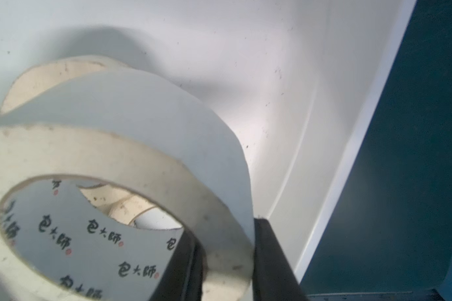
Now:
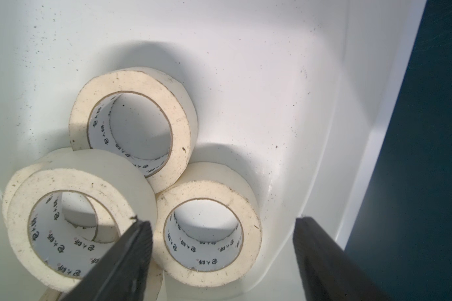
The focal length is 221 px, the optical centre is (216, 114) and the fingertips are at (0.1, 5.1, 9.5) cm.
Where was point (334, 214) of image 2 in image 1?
[308, 218]
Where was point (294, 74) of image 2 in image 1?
[268, 73]
